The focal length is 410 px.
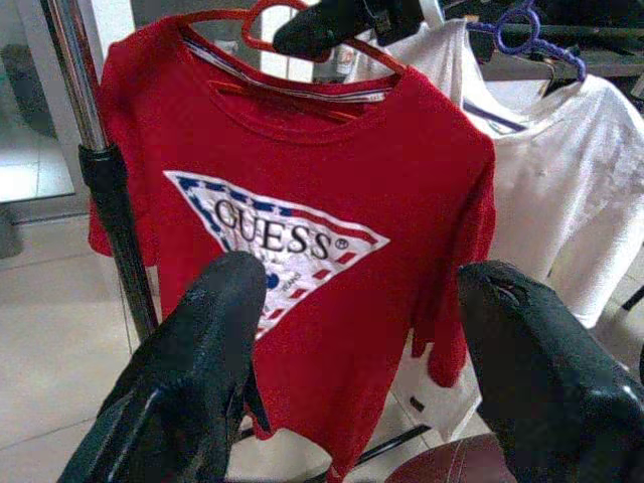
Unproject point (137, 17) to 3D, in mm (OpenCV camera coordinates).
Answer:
(-349, -415, 751)

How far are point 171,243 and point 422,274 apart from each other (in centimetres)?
28.9

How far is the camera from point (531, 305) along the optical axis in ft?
0.243

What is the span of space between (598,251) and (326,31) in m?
0.420

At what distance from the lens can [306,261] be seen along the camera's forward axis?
452 millimetres

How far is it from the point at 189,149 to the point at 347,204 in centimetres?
16.4

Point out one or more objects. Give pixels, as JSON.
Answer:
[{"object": "purple hanger", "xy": [555, 50]}]

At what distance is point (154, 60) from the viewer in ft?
1.164

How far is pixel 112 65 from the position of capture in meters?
0.368

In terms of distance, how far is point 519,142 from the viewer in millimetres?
452

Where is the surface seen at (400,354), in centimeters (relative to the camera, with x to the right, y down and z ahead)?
(9.1, 13.7, 49.9)

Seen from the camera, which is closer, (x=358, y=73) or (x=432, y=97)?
(x=432, y=97)

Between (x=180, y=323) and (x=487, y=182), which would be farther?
(x=487, y=182)

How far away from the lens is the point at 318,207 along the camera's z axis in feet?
1.314

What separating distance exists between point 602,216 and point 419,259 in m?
0.260

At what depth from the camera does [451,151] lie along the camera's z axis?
13.26 inches

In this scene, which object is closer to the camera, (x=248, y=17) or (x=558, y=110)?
(x=248, y=17)

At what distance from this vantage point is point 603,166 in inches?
18.21
